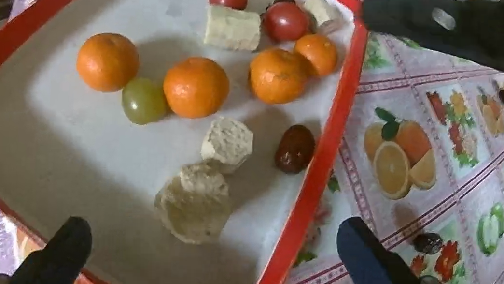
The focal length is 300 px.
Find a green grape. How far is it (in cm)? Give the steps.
Location: (142, 101)
Opposite edges: (135, 78), (151, 122)
Size in the image = √((151 - 135)² + (122 - 78)²) = 47 px
Real size ≈ 2.5 cm
Distance from the camera = focal length × real size / size in the image = 300 × 2.5 / 47 = 16.0 cm
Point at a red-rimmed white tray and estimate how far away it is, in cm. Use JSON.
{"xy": [338, 110], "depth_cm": 18.0}
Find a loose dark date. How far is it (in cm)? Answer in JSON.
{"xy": [427, 243], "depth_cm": 16.7}
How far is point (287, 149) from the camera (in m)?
0.164
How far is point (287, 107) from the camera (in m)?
0.194
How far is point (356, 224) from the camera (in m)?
0.097
